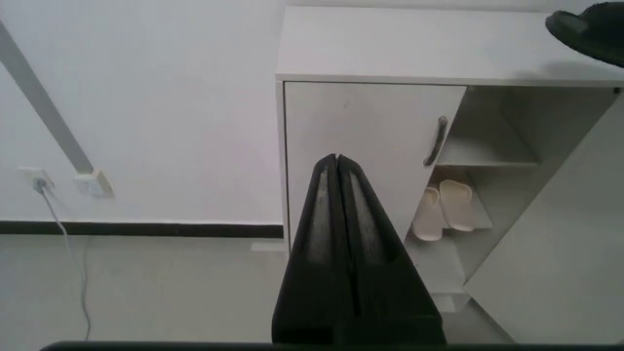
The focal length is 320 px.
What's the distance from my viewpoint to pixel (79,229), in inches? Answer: 43.1 in.
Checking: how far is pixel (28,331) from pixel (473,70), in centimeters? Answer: 128.2 cm.
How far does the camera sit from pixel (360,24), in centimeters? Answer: 51.4 cm.
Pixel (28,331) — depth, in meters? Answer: 0.920 m.
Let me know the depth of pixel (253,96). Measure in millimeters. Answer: 744 mm.
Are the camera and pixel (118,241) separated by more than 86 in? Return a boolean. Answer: False
